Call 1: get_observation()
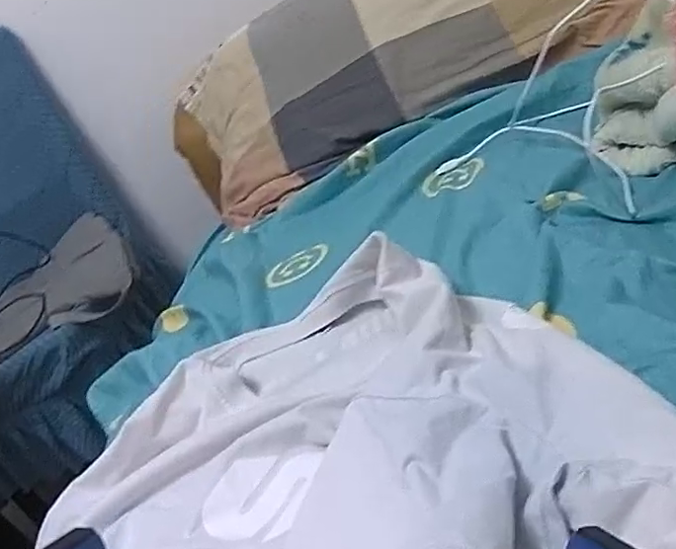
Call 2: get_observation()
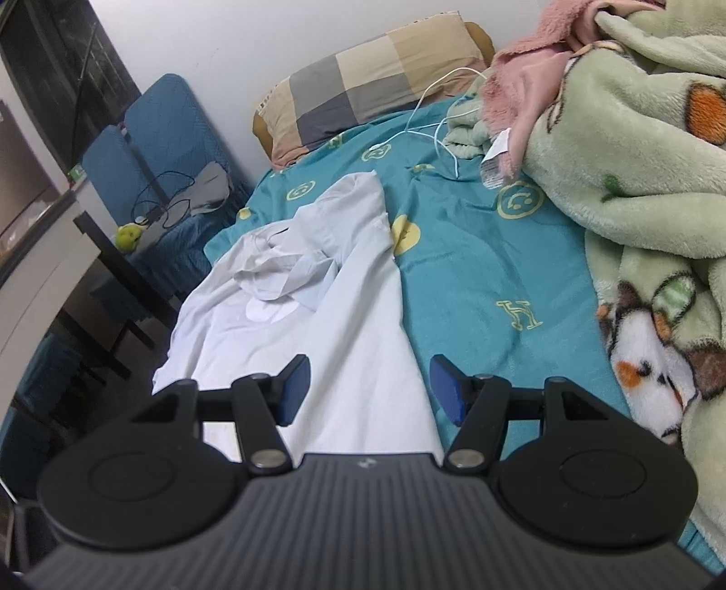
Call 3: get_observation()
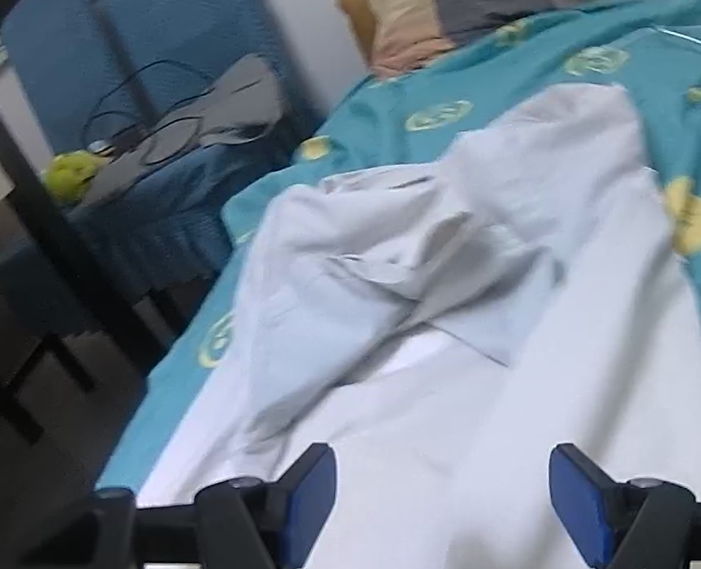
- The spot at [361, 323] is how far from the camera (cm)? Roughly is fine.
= 37
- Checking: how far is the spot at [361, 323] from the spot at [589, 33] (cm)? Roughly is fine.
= 52
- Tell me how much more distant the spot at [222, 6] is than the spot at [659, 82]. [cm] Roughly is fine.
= 70
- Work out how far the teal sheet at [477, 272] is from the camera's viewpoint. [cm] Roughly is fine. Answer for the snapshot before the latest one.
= 38
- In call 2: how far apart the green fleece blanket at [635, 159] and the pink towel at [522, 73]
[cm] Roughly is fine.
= 24
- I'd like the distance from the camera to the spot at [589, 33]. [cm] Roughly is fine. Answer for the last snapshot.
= 65
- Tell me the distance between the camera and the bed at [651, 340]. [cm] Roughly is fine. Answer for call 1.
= 42
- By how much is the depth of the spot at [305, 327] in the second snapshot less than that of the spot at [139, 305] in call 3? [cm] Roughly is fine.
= 87
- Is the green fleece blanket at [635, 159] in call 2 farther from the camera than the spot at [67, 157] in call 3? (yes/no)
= no
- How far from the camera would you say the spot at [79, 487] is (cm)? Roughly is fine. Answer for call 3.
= 119
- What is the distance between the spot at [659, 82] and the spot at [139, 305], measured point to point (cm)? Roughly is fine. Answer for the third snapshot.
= 110
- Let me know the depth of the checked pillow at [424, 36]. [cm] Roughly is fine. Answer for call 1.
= 94
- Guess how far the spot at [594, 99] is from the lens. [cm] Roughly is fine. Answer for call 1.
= 72
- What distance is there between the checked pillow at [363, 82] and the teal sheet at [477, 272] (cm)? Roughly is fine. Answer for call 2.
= 72
